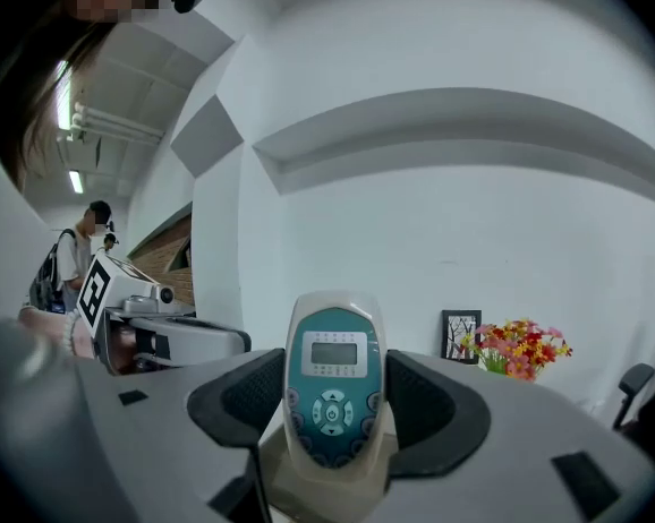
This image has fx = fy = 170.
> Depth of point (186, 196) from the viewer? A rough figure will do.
It's about 89 centimetres away.
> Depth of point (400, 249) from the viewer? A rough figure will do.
It's about 49 centimetres away.
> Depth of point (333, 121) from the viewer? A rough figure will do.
It's about 46 centimetres away.
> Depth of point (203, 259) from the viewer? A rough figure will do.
It's about 64 centimetres away.
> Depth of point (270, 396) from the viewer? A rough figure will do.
It's about 7 centimetres away.
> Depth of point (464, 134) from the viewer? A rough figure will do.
It's about 39 centimetres away.
